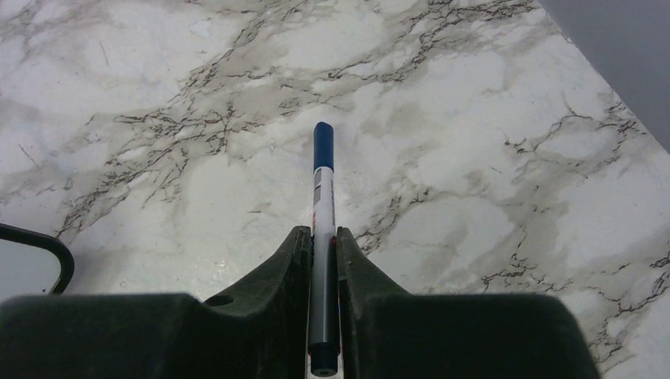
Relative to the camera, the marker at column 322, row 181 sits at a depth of one hundred seventy-two millimetres.
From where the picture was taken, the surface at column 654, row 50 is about two hundred forty-one millimetres away.
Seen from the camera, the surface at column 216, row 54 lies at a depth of two hundred thirty-four millimetres.
